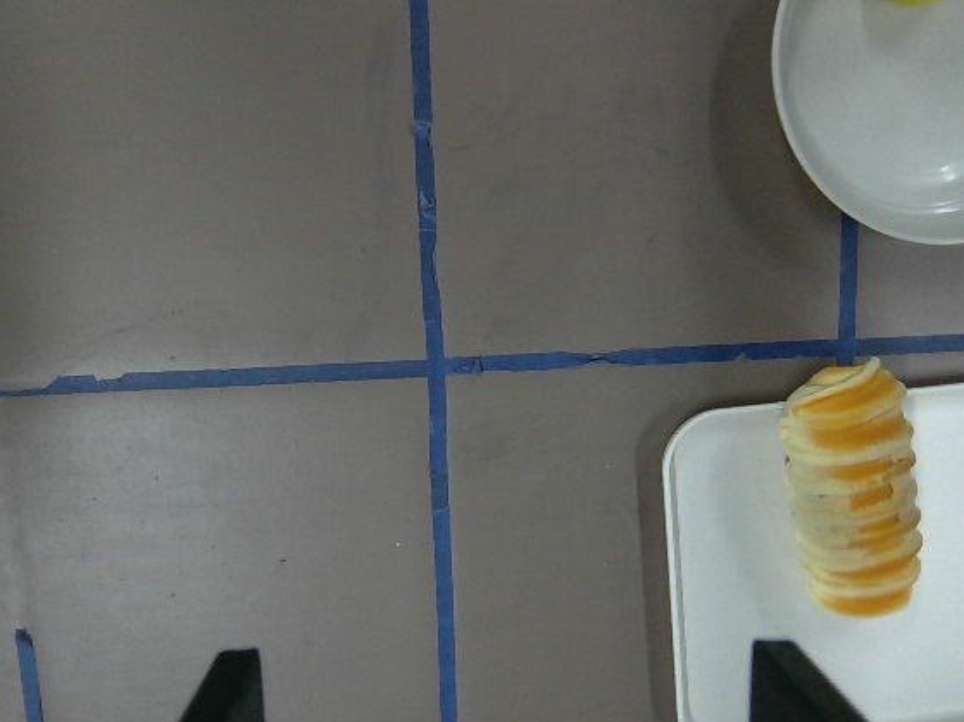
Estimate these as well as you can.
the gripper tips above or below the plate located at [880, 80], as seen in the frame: below
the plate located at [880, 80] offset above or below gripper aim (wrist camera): up 0.185 meters
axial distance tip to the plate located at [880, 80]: 0.298 meters
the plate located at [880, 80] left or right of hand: right
